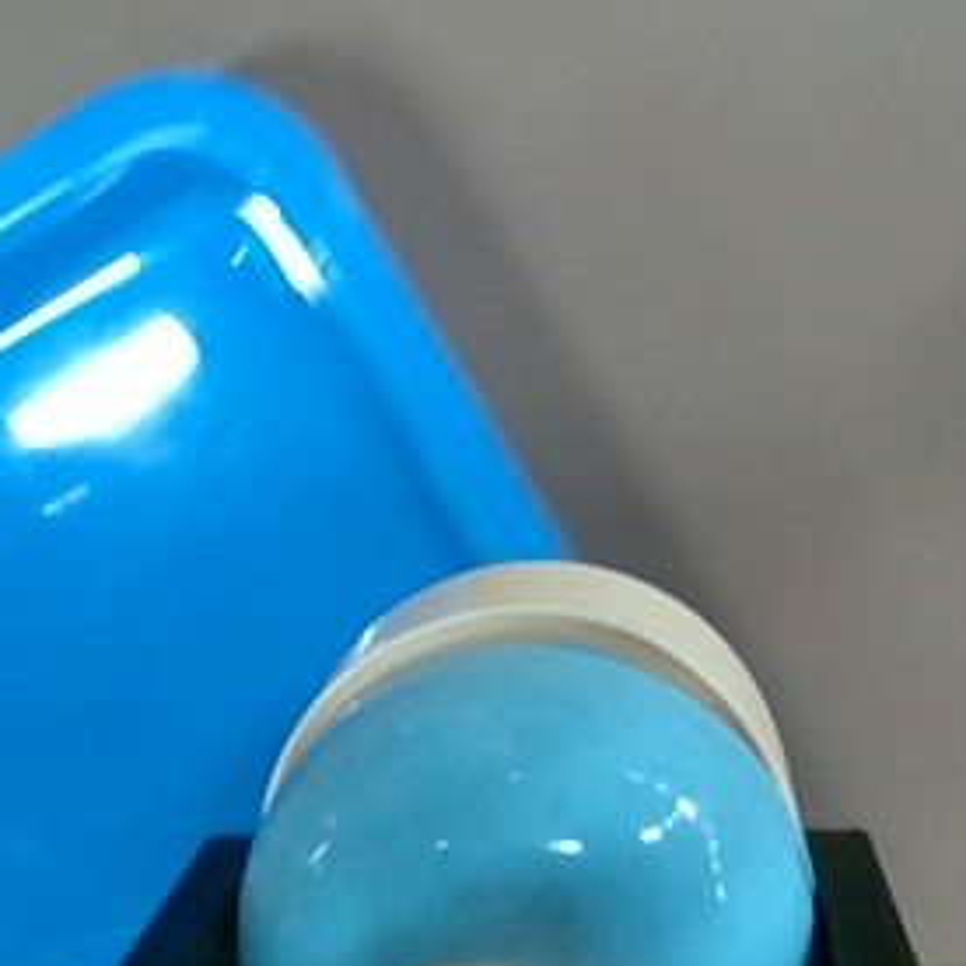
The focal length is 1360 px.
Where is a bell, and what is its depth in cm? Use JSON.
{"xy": [530, 936], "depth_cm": 12.0}
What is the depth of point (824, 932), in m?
0.133
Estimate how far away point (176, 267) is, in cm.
30.3
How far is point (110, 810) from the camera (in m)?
0.331
